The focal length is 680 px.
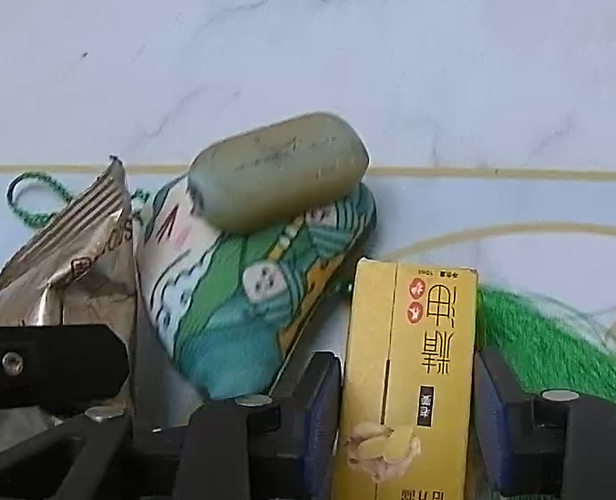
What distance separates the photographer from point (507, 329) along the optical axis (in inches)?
7.63

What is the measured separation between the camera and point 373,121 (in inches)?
9.51

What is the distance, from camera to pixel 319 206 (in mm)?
189

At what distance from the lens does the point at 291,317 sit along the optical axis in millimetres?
183

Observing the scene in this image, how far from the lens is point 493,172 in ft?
0.727

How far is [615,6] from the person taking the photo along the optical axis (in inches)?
9.60

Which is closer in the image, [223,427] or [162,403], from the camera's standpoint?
[223,427]

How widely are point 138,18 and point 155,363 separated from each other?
0.168 meters

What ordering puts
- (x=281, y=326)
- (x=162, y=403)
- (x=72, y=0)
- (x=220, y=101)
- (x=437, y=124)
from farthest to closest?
(x=72, y=0) > (x=220, y=101) > (x=437, y=124) > (x=162, y=403) > (x=281, y=326)

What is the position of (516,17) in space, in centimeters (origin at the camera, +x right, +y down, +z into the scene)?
(8.1, -9.2, 25.1)

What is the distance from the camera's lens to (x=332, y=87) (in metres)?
0.253

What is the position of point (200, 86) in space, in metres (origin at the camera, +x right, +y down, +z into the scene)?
(-0.045, -0.065, 0.269)

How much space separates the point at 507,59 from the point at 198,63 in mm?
126

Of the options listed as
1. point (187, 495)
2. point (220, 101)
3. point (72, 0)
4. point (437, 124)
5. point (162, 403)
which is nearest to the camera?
point (187, 495)

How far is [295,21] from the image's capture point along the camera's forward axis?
10.82 inches

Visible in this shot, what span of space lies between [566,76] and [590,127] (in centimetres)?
2.5

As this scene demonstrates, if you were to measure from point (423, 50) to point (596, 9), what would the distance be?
74 mm

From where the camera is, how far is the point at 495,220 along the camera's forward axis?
0.213 meters

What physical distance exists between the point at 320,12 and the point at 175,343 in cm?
16.1

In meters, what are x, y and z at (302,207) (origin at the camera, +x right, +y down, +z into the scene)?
(-0.002, -0.012, 0.184)

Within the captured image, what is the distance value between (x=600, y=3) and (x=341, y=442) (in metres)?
0.210

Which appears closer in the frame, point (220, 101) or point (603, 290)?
point (603, 290)

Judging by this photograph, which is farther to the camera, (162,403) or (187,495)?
(162,403)
